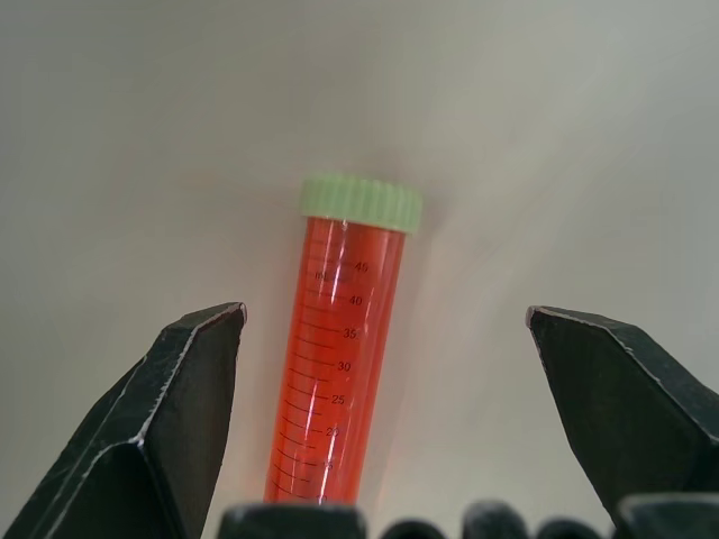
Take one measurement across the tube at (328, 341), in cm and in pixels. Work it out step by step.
Real size ≈ 2.9 cm
Opposite edges: (288, 336), (384, 348)
Apparent size = sqrt((384 - 288)^2 + (348 - 336)^2) = 97 px
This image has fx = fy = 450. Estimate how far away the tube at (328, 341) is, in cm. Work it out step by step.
Distance = focal length * real size / apparent size = 450 * 2.9 / 97 = 13.5 cm
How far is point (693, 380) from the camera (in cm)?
6.4
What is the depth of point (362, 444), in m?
0.14
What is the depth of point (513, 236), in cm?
14.5
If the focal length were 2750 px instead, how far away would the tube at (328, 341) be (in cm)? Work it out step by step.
Distance = focal length * real size / apparent size = 2750 * 2.9 / 97 = 82.2 cm
